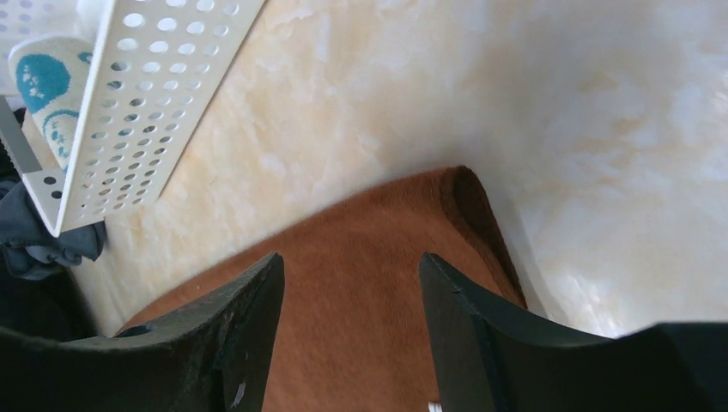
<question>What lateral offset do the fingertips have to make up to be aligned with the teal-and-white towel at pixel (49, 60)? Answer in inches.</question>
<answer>left: 9.6 in</answer>
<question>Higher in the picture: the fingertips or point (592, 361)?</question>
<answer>the fingertips</answer>
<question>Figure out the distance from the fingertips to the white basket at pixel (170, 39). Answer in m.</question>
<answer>0.153 m</answer>
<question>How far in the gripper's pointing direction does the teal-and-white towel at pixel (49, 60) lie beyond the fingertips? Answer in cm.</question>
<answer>19.7 cm</answer>
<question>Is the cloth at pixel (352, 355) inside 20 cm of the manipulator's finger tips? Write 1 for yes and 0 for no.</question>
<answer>1</answer>
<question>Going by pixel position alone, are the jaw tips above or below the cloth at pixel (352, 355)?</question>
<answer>above</answer>
